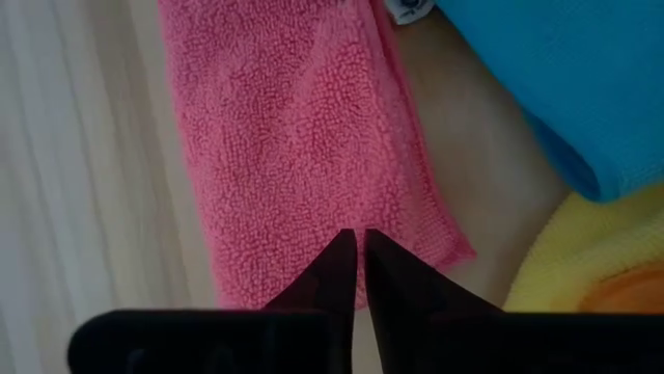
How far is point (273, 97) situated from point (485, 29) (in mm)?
89

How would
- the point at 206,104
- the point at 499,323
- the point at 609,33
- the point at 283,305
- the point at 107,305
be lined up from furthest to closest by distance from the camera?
the point at 107,305 > the point at 206,104 > the point at 609,33 > the point at 283,305 > the point at 499,323

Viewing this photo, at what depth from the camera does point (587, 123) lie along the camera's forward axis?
112 millimetres

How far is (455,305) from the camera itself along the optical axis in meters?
0.060

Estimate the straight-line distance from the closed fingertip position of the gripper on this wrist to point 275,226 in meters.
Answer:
0.049

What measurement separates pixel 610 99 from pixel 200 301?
0.638ft

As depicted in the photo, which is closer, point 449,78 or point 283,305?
point 283,305

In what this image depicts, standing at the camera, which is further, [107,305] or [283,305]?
[107,305]

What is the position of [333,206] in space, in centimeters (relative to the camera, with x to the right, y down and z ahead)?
(0.0, 0.7, 13.8)

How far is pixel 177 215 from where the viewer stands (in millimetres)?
173

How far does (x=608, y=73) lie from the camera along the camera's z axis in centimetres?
11.7

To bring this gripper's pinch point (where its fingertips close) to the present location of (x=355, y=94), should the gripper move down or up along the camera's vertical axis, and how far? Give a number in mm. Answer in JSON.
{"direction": "up", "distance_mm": 57}

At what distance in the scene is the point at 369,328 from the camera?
153 mm

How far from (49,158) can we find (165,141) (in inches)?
3.09

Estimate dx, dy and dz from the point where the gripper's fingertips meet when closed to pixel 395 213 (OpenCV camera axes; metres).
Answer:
(0.013, -0.010, 0.018)

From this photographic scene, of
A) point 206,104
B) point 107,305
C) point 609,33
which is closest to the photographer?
point 609,33

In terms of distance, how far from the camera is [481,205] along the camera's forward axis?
0.461ft

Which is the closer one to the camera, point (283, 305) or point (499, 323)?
point (499, 323)

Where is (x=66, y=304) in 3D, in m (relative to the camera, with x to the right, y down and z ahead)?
(-0.154, 0.066, 0.191)

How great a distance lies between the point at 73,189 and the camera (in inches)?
7.37

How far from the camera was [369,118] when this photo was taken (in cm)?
13.2

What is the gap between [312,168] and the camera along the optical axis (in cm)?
14.0

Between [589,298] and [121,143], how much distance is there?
0.222 m

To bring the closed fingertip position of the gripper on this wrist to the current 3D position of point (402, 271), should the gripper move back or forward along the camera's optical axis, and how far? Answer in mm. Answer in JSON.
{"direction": "back", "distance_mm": 35}

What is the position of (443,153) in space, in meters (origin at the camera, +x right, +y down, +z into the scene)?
(0.046, -0.016, 0.143)

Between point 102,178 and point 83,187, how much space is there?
14mm
